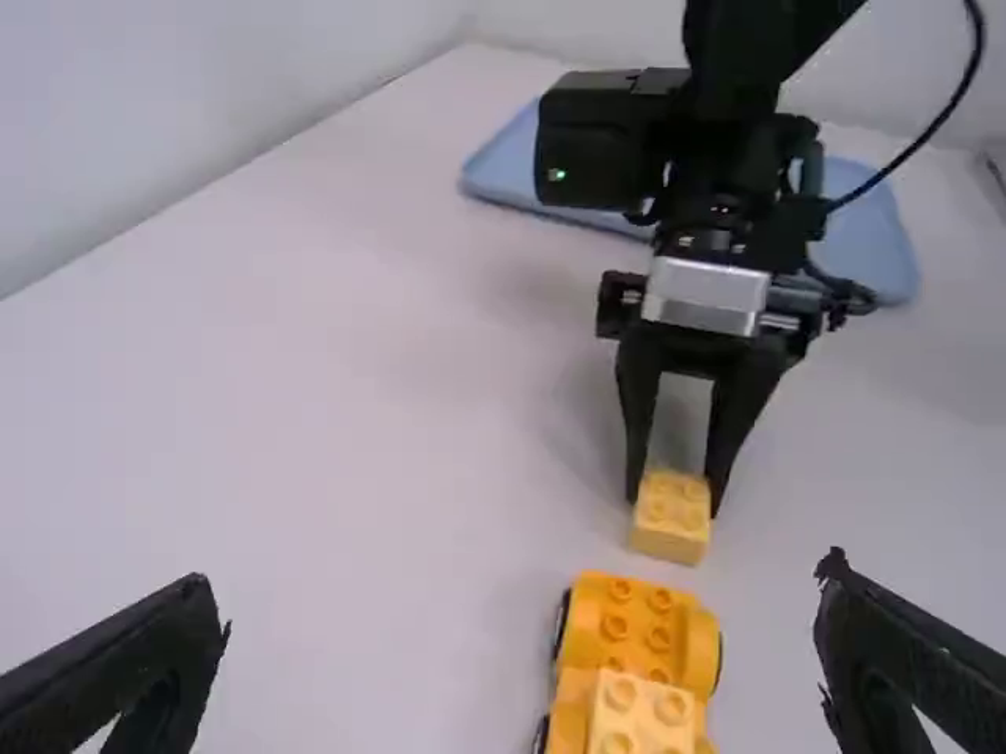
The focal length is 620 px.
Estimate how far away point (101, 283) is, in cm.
38.7
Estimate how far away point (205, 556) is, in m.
0.258
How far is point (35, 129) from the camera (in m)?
0.374
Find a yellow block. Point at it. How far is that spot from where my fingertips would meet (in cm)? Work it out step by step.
Where the fingertips would meet: at (519, 605), depth ~ 9.5 cm
Yellow block: at (671, 519), depth ~ 27.8 cm
Ahead = object depth - fingertip depth = 27.8 - 9.5 = 18.3 cm
Right of the fingertips ~ 7.0 cm
Down from the fingertips ~ 2.7 cm
Distance = sqrt(ahead**2 + right**2 + down**2) = sqrt(18.3**2 + 7.0**2 + 2.7**2) = 19.8 cm
